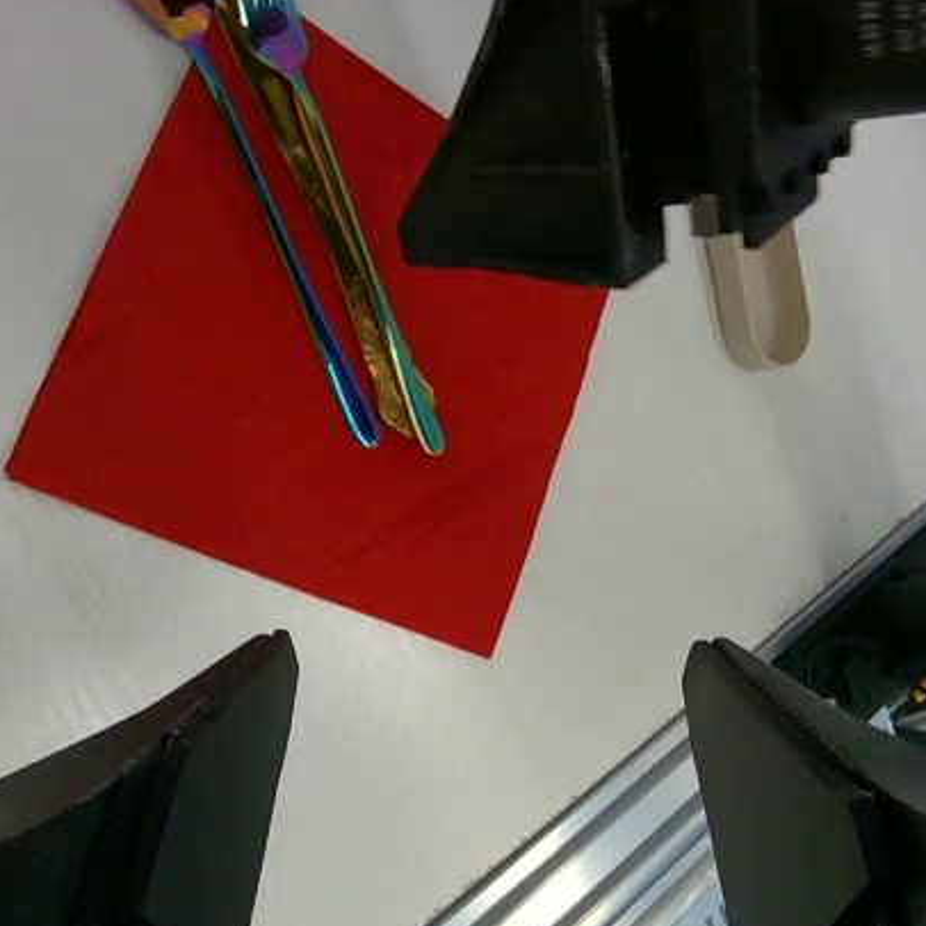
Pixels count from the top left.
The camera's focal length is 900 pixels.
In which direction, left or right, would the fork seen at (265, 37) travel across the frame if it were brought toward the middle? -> Right.
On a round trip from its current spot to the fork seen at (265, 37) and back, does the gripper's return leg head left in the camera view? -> No.
